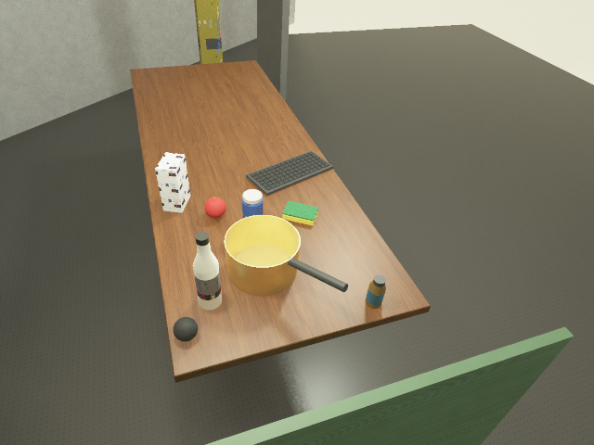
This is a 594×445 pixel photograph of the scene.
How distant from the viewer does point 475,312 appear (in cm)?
217.4

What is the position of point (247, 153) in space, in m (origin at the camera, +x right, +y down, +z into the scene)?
(-0.192, -0.267, 1.627)

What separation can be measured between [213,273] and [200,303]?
5.00 inches

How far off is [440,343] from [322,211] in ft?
3.519

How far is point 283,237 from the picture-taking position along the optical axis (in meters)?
1.210

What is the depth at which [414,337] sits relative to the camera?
2038mm

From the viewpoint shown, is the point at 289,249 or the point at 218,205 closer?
the point at 289,249

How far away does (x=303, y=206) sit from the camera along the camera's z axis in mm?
1363

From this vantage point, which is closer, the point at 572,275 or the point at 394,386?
the point at 394,386

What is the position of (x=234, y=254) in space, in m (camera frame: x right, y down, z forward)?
(-0.180, 0.092, 1.207)

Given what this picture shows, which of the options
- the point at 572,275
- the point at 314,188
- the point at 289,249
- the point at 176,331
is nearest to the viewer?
the point at 176,331

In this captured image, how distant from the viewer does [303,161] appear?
1575 millimetres

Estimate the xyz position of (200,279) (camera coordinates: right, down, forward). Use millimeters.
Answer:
(-229, 135, 994)

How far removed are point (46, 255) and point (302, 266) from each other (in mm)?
1875

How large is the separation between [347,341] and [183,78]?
1.529 m

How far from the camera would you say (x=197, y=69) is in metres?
2.202

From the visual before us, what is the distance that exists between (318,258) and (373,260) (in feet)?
0.529

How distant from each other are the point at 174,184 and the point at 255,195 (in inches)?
10.04

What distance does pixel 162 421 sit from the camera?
1.678 metres

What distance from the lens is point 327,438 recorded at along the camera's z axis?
2.128 ft

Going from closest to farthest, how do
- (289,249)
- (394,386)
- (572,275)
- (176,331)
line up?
(394,386) → (176,331) → (289,249) → (572,275)

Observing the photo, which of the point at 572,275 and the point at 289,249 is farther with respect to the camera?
the point at 572,275

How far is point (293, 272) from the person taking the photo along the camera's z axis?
44.16 inches
